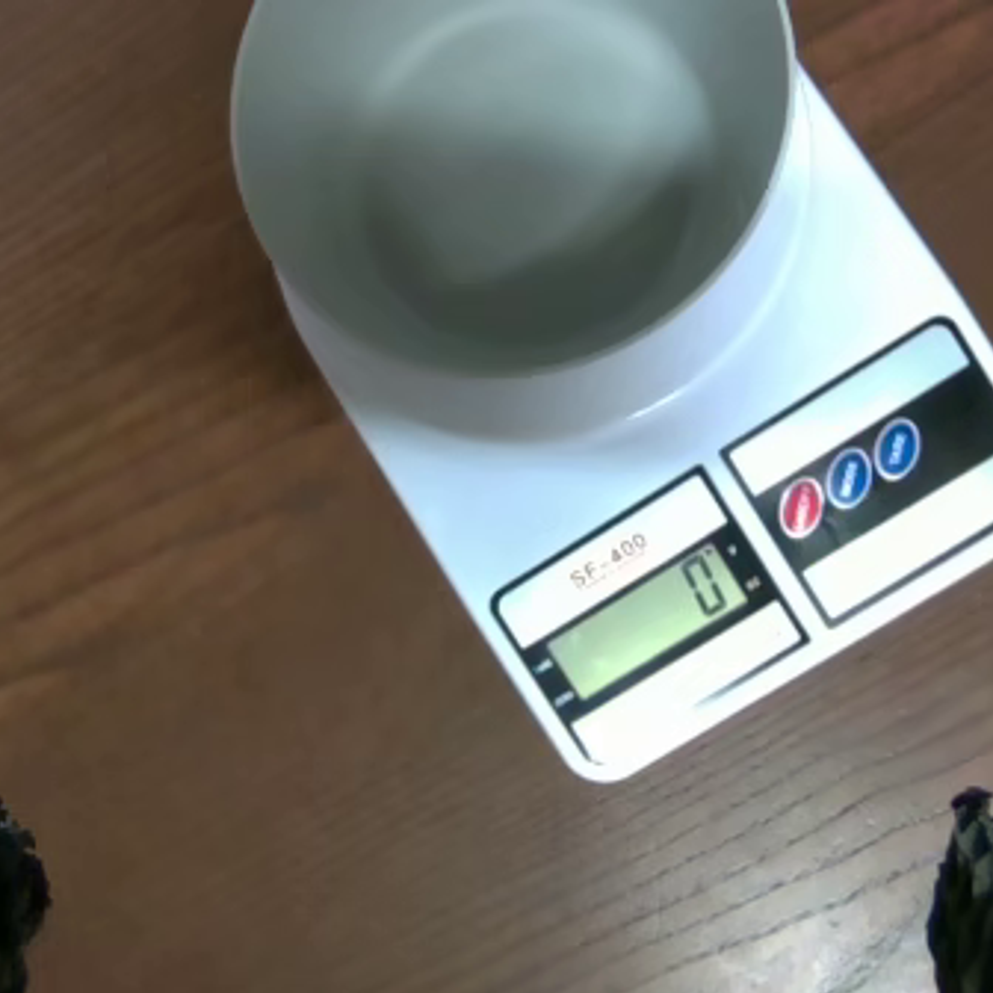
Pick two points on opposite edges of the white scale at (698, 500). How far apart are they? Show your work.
Real span ≈ 15.1 cm
Edge pixels: (432, 552), (928, 252)
Span in pixels = √((928 - 432)² + (552 - 252)²) = 580 px
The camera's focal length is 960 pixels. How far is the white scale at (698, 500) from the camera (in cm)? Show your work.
Depth = focal length × real span / span in pixels = 960 × 15.1 / 580 = 25.0 cm
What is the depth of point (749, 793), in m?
0.27
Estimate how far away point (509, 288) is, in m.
0.24
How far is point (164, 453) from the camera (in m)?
0.30
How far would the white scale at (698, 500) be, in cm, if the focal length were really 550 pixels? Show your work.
Depth = focal length × real span / span in pixels = 550 × 15.1 / 580 = 14.3 cm
